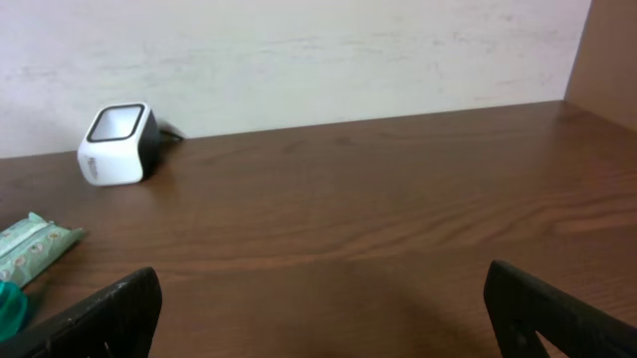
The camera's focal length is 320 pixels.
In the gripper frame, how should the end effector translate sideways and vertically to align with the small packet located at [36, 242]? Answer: Left by 29.5 cm, down by 13.0 cm.
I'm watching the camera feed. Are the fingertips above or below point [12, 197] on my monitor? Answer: Below.
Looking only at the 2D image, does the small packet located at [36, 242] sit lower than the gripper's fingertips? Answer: No.
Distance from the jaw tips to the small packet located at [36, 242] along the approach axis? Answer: 20.3 cm.
